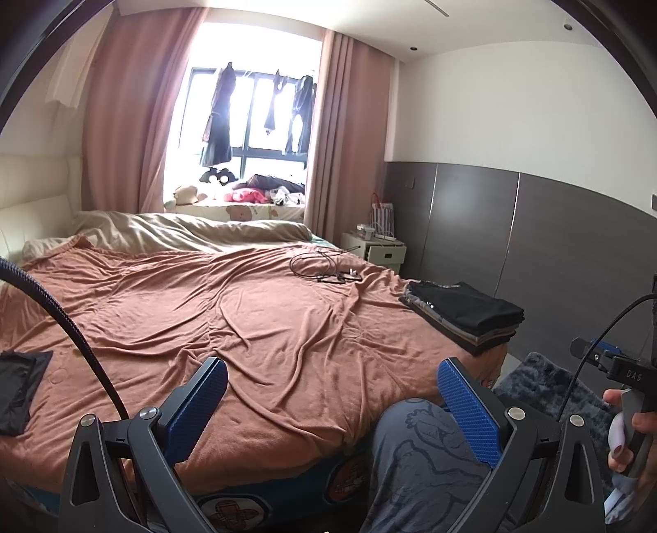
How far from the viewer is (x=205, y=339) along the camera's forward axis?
0.541 m

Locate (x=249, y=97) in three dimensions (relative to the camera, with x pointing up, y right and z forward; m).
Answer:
(1.734, -0.734, 1.779)

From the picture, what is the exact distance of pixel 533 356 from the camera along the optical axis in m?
1.140

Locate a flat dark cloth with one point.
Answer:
(19,390)

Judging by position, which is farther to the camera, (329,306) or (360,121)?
(360,121)

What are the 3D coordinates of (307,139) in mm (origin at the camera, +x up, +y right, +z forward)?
(1372, -201, 2097)

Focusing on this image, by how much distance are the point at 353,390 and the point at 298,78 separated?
2763 millimetres

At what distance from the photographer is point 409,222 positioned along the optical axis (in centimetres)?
204.4

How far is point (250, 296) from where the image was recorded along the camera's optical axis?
31.97 inches

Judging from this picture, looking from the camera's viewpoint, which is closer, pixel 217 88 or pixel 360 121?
pixel 217 88

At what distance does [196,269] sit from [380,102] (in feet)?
7.151

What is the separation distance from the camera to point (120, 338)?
468mm

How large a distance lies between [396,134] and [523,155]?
1.274m

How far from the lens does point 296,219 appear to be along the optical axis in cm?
205.6

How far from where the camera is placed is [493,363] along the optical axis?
0.637m

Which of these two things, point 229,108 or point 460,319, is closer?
point 460,319

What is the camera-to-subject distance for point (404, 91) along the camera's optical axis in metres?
1.826

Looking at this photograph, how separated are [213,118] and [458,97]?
6.493 feet
